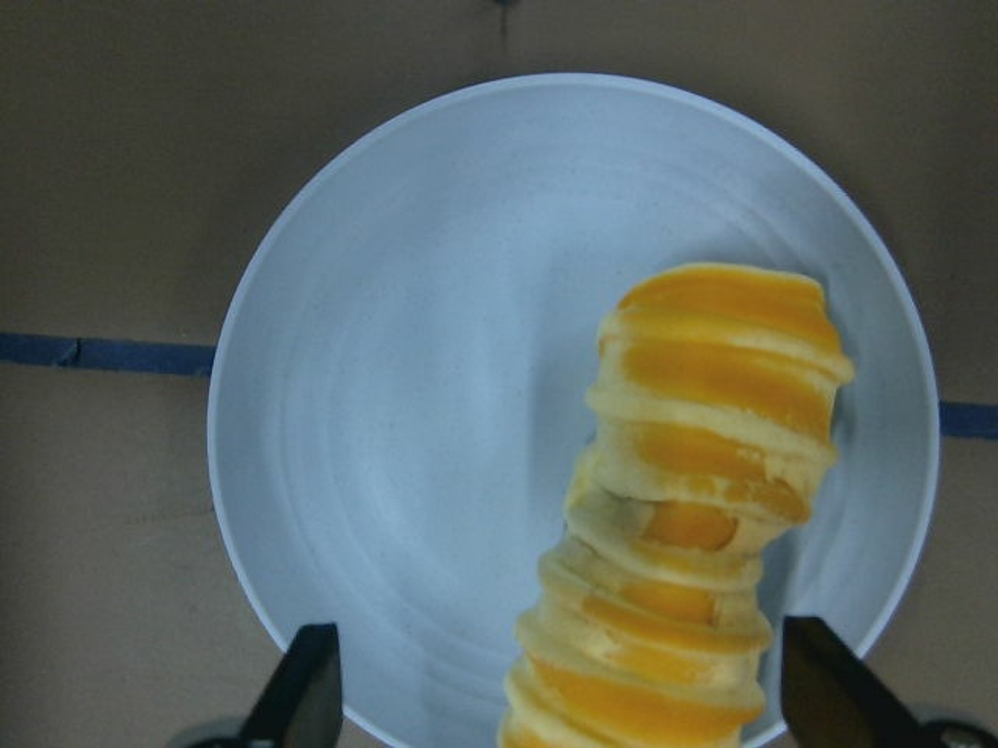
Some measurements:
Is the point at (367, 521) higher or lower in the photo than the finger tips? In the photo, the point at (367, 521) appears higher than the finger tips.
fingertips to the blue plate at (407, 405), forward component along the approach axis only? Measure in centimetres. Along the gripper's pointing direction, the blue plate at (407, 405) lies ahead of the fingertips by 6.9 centimeters.
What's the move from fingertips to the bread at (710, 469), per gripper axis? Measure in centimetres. For the jaws to reach the bread at (710, 469), they need to travel 3.6 centimeters to the right, 3.5 centimeters up and 1.1 centimeters forward.
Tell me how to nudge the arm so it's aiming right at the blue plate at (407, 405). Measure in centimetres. In the plane perpendicular to the gripper's axis, the tool must move to align with the blue plate at (407, 405) by 4.2 centimeters to the left and 4.2 centimeters up.
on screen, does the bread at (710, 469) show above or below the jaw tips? In the picture, the bread at (710, 469) is above the jaw tips.
